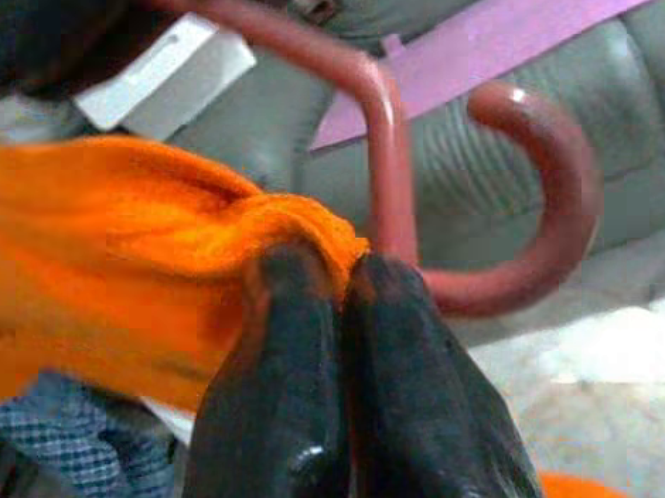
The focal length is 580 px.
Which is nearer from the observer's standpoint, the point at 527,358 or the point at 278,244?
the point at 278,244

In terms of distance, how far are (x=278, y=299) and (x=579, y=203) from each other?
53 millimetres

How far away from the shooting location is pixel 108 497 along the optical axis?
0.89 m

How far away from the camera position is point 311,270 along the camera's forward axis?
3.23 inches

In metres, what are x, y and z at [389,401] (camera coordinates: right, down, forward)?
(0.006, 0.017, 0.063)

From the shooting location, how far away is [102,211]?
0.12 metres

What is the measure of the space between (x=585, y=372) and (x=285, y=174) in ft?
1.94

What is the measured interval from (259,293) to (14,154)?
0.310ft

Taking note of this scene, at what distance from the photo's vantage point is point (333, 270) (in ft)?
0.29

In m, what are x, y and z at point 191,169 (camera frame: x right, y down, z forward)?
(-0.029, -0.016, 0.115)

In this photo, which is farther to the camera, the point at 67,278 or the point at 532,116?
the point at 67,278

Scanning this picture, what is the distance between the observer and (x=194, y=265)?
4.20 inches

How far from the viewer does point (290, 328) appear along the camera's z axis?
6.8cm

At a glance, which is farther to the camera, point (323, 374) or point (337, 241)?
point (337, 241)

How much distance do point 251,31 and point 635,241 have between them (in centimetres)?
108.0

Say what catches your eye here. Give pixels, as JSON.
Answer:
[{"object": "reddish-pink hanger", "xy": [569, 188]}]

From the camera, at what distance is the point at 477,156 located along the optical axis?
34.42 inches

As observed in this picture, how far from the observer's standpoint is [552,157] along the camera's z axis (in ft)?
0.30
